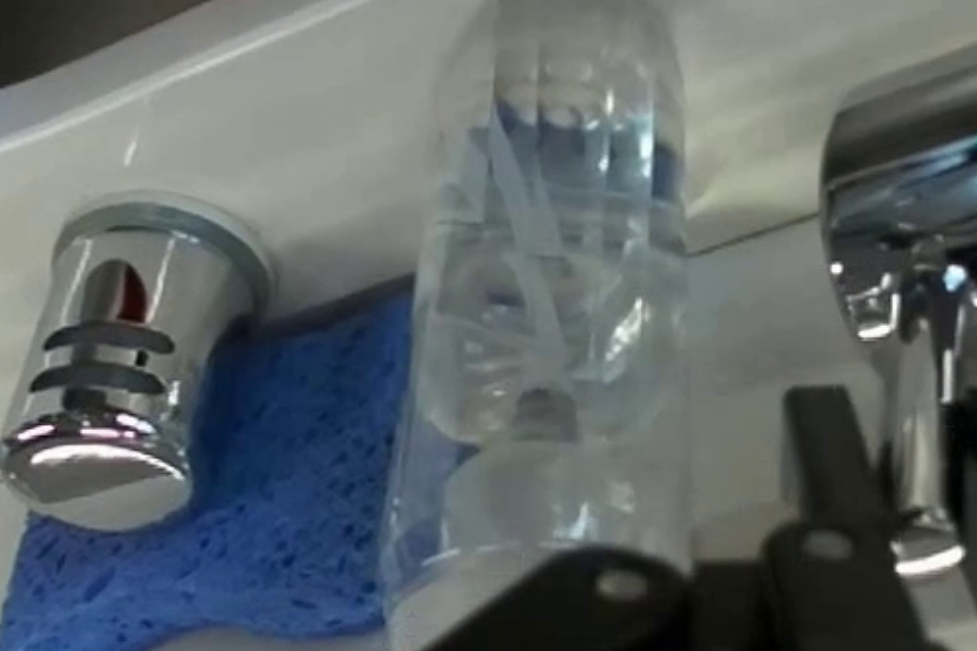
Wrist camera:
**Question:** To check whether a tray fits between them, you run a ruler from the chrome cap at [120, 371] toward the round side handle at [960, 175]. Which way in the picture does it point, left or right?
a) left
b) right
**Answer:** b

**Question:** Of the round side handle at [960, 175] and the blue sponge at [295, 467], is the blue sponge at [295, 467] the one that isn't nearer the camera?
a) yes
b) no
**Answer:** a

**Question:** Applying a synthetic depth-of-field filter focused right near the lens, which would lose more detail, the round side handle at [960, 175] or the blue sponge at [295, 467]?
a) the round side handle
b) the blue sponge
**Answer:** b

**Question:** If you flipped this picture across its vertical axis, on which side of the blue sponge at [295, 467] would the round side handle at [960, 175] be: right or left?
a) left
b) right
**Answer:** a

**Question:** To help someone find the blue sponge at [295, 467], should I tell them to look right of the chrome cap at [120, 371] in the image?
a) yes
b) no
**Answer:** a

